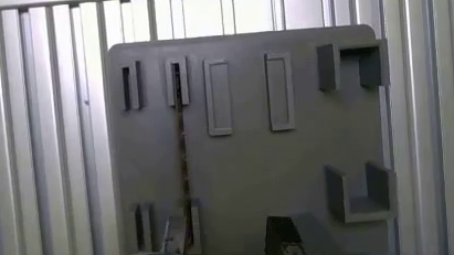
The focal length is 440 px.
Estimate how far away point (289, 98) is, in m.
0.33
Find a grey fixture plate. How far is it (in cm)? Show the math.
Pixel: (283, 104)
Edges: (116, 182), (383, 160)
Size in pixels = sqrt((383 - 116)**2 + (182 - 160)**2) = 268 px
True size ~ 20.8 cm
Depth = focal length * true size / size in pixels = 440 * 20.8 / 268 = 34.1 cm
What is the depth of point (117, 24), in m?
0.34
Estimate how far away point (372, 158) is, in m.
0.34
